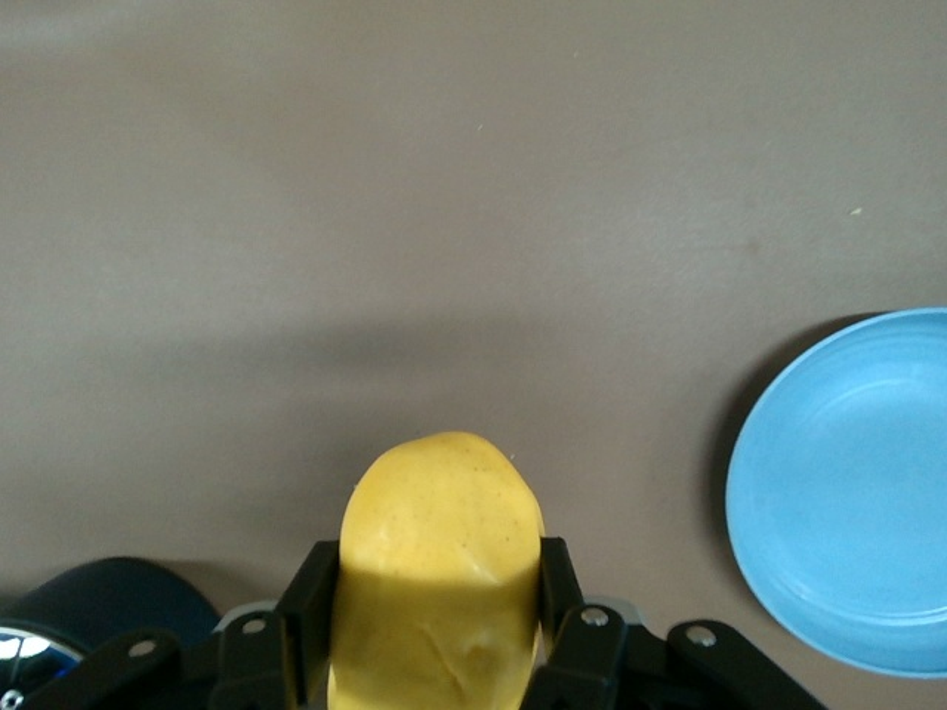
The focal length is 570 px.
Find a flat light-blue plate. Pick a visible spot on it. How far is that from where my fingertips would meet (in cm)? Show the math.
Where the fingertips would meet: at (439, 565), depth ≈ 16.4 cm
Flat light-blue plate: at (850, 487), depth ≈ 31.3 cm
Ahead = object depth − fingertip depth = 31.3 − 16.4 = 14.9 cm
Right of the fingertips ≈ 21.6 cm
Down from the fingertips ≈ 1.2 cm
Total distance = √(ahead² + right² + down²) = √(14.9² + 21.6² + 1.2²) = 26.3 cm
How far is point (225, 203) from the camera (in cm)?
34.5
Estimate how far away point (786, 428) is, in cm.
31.0
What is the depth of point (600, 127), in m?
0.316
